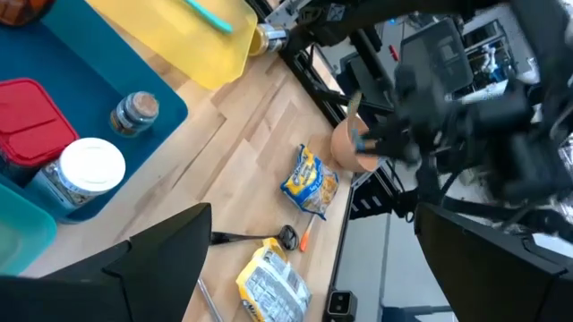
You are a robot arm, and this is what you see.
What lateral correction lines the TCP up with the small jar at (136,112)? left: 18.1 centimetres
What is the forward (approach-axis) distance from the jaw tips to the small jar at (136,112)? around 22.5 centimetres
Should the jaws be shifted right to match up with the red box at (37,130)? no
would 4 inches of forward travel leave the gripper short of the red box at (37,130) yes
